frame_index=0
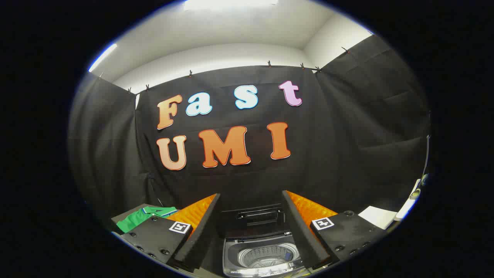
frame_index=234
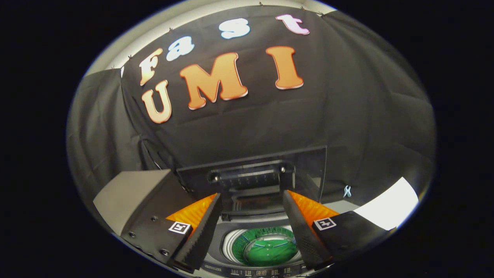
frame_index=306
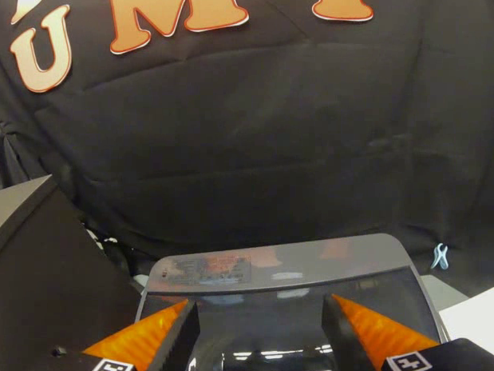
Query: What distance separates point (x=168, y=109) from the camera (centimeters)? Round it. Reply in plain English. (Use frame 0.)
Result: Around 103 centimeters.
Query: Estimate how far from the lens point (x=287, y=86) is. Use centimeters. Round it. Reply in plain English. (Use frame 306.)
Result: It's 64 centimeters away.
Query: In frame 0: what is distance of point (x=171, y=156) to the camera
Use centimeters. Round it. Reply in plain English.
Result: 100 centimeters or so.
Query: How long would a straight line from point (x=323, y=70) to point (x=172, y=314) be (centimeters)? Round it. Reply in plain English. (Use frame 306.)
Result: Straight line: 68 centimeters.
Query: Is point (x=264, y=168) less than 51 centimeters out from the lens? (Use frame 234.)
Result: yes
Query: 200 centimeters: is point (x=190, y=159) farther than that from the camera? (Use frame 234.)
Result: no
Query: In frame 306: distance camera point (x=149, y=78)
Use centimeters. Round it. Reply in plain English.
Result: It's 65 centimeters away.
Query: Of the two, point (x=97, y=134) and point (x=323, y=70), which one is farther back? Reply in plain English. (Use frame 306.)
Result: Point (x=97, y=134) is further away.
